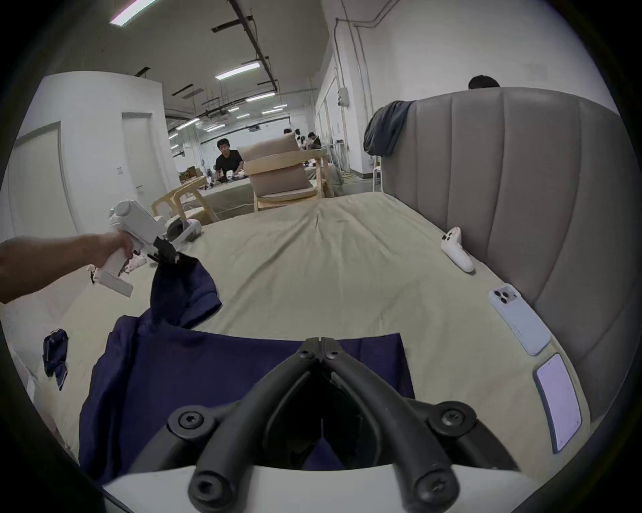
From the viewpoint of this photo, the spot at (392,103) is 49.3 cm away.
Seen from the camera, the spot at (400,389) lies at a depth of 17.5 cm.
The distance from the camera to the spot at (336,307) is 30.9 cm.
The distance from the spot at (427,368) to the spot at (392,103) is 75.4 cm.
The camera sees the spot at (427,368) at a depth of 19.3 cm.
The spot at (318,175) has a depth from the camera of 120.2 cm.
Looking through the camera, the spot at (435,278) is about 32.5 cm away.
